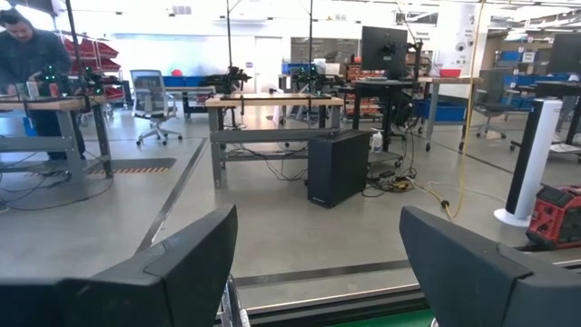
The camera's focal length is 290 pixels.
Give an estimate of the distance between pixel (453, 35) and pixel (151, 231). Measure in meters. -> about 3.96 m
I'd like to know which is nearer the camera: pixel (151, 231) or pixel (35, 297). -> pixel (35, 297)
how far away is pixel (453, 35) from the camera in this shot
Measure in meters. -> about 3.63 m
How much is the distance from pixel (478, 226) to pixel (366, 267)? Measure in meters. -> about 0.92 m
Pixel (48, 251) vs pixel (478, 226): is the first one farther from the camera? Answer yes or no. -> no
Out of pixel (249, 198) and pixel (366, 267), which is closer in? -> pixel (366, 267)
